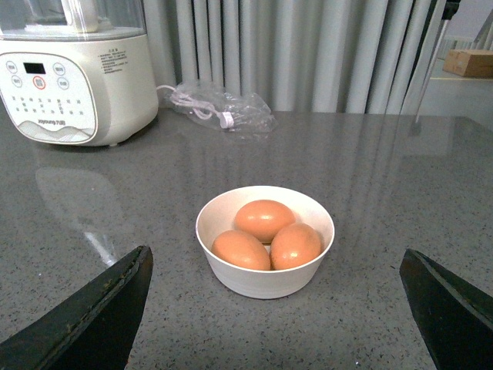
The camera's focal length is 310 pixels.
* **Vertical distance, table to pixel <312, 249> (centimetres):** 3.8
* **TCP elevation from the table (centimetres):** 13.4
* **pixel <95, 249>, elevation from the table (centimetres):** 0.0
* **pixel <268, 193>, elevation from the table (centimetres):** 4.3
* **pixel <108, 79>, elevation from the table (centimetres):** 11.7
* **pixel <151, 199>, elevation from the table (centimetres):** 0.0
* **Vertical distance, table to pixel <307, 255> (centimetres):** 3.7
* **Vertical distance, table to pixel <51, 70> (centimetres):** 13.4
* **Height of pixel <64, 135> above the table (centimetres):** 3.8
